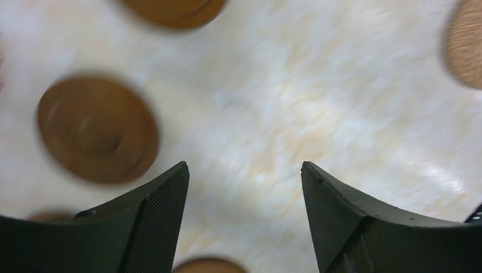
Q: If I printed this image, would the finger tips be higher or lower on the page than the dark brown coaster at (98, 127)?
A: lower
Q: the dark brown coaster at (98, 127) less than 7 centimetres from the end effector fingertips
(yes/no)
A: no
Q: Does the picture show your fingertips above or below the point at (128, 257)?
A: above
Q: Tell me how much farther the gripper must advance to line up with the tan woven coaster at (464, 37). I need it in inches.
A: 4.9 inches
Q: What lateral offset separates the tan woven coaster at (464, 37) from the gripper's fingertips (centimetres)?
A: 19.4 centimetres to the right
